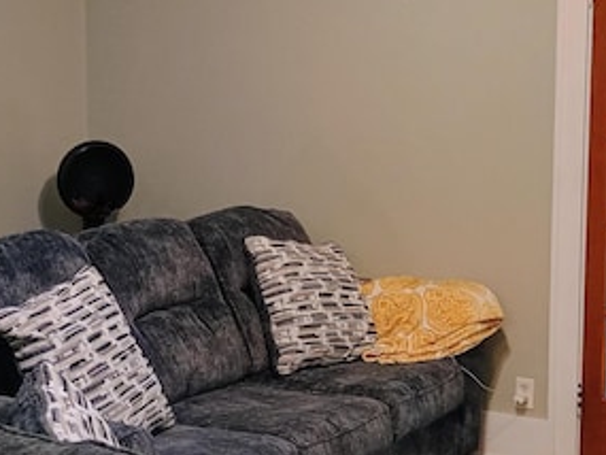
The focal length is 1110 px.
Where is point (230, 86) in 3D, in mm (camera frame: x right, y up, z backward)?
(-309, 604, -4768)

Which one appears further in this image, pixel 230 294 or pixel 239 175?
pixel 239 175

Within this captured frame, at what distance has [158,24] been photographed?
194 inches

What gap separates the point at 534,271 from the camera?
13.6 feet

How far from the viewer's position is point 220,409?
3.36m

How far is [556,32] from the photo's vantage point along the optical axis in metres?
4.00

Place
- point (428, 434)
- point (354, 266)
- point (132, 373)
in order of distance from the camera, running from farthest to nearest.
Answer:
1. point (354, 266)
2. point (428, 434)
3. point (132, 373)

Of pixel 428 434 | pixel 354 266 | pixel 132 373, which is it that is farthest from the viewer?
pixel 354 266

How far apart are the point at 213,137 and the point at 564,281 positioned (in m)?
1.66

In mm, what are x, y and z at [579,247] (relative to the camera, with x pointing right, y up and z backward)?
(1002, -73, -4030)

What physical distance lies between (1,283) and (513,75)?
2.04 meters

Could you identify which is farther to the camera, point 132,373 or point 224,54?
point 224,54

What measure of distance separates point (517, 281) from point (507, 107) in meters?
0.65

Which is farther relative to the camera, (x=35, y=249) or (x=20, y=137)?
(x=20, y=137)

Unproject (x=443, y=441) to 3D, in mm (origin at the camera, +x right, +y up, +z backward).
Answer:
(498, -758, -3943)

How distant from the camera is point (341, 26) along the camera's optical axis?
4468mm

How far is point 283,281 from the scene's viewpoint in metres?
3.94

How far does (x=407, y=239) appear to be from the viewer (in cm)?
440

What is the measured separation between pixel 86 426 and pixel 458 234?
2.32 metres

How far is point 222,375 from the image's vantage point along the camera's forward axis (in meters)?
3.65

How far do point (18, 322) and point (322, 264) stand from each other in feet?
4.72

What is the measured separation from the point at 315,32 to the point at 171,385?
175 centimetres

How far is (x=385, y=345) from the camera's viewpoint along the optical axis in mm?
4015
